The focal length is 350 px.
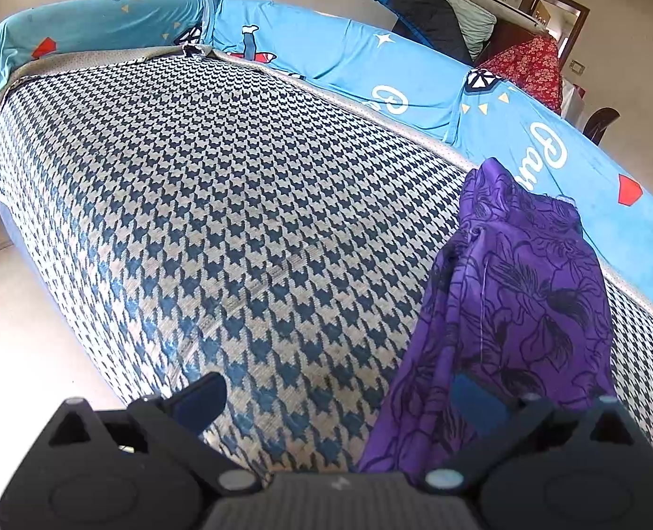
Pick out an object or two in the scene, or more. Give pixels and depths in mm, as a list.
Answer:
- blue printed cover [380, 73]: 598 mm
- red flowered cloth [530, 69]: 1104 mm
- houndstooth-covered seat [220, 214]: 296 mm

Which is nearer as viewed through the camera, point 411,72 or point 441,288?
point 441,288

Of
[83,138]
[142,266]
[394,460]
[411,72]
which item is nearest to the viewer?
[394,460]

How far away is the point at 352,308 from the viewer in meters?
0.26

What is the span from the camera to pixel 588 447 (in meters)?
0.05

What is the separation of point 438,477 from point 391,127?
0.61 m

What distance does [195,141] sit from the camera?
391 millimetres

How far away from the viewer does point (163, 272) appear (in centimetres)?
24.0

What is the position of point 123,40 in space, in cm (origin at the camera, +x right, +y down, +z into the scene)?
(-46.4, -52.2, 57.6)

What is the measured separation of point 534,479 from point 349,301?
0.21 meters

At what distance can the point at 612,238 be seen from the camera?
0.46 m

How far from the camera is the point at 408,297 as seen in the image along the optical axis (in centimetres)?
28.6

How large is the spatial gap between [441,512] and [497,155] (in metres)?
0.61

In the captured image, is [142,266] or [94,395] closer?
[142,266]

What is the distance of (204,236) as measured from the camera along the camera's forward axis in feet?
0.89

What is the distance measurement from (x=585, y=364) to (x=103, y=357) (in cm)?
46.5

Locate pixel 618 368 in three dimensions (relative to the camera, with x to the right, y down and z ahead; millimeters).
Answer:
(347, 115, 295)

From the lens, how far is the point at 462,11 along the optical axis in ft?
3.87
